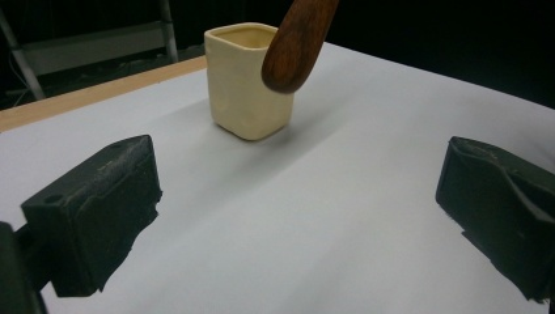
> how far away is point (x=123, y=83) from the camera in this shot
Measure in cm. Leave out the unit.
47.3
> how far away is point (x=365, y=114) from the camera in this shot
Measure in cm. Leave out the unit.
40.8
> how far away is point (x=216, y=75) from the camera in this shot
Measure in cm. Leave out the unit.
30.5
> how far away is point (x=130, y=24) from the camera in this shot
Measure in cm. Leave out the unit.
162.5
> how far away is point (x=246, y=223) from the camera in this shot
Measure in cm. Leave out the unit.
24.5
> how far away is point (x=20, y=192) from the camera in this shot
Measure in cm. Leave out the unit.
25.3
